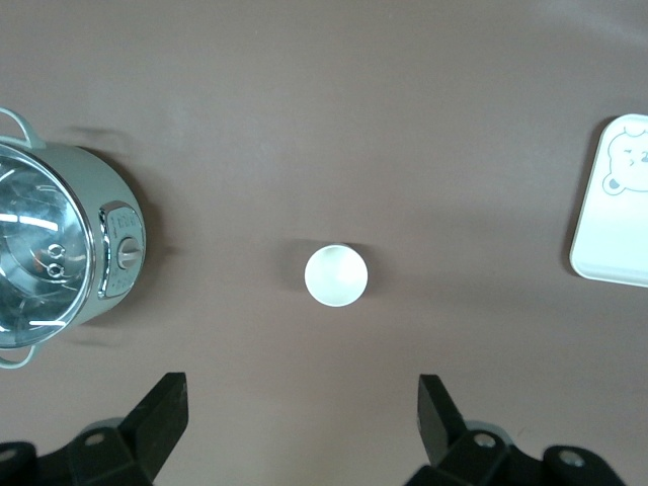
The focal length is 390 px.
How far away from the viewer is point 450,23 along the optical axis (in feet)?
1.643

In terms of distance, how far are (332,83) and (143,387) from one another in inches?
20.98

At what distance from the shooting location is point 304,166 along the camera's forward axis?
0.540 m

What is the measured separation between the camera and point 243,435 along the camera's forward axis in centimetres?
61.4

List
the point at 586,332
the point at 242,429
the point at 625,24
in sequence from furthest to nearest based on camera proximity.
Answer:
the point at 242,429 > the point at 586,332 > the point at 625,24

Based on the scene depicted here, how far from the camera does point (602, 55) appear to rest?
0.500 meters

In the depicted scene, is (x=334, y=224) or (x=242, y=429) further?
(x=242, y=429)

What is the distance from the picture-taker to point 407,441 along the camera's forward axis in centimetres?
60.4

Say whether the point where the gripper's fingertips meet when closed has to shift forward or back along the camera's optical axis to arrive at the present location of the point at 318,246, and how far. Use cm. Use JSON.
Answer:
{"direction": "forward", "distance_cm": 39.4}

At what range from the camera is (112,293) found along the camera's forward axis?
486mm

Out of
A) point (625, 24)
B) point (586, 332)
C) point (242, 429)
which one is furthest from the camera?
point (242, 429)

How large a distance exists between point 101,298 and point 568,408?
26.43 inches

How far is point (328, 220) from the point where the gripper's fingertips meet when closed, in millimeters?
399

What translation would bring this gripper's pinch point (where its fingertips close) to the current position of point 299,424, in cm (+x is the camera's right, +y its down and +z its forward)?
(-3.3, 21.3, 44.2)

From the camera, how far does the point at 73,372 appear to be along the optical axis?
608 mm

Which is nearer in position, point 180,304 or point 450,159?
point 450,159

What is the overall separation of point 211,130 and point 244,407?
16.37 inches

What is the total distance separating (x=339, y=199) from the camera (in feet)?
1.789

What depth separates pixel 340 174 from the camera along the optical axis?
539 mm

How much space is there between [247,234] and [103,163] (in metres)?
0.209

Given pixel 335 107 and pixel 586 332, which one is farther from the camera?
pixel 586 332

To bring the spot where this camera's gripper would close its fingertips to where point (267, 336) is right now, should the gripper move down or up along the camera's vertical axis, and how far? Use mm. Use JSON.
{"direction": "down", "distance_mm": 71}

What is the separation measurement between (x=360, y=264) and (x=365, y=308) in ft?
0.380

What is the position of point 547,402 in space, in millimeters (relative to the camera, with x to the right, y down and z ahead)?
(330, 233, 583)

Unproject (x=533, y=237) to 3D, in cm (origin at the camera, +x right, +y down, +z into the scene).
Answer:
(28.6, -1.4, 54.3)

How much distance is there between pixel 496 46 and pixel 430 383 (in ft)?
1.671

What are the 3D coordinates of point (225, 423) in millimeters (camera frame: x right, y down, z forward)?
(-160, 276, 612)
